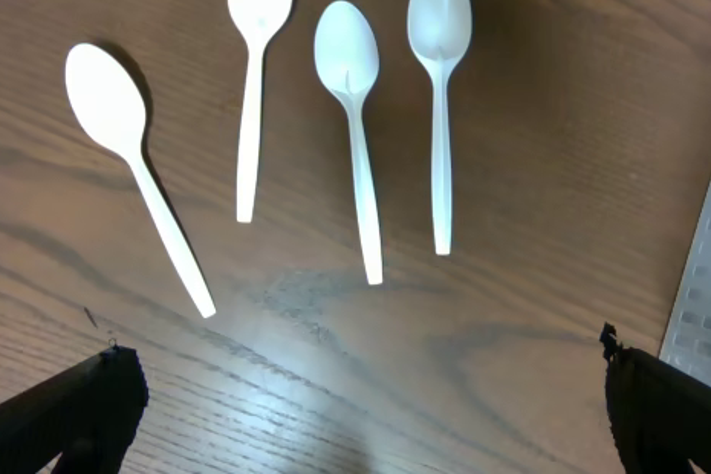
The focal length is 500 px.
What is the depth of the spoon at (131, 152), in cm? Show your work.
True span ≈ 17.1 cm
Edge pixels: (78, 44), (212, 314)
Apparent span = √((212 - 78)² + (314 - 44)²) = 301 px
Distance from the camera = focal length · true span / apparent span = 500 · 17.1 / 301 = 28.4 cm
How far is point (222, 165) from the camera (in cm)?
28.8
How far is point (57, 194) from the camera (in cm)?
28.5
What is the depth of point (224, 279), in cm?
28.5
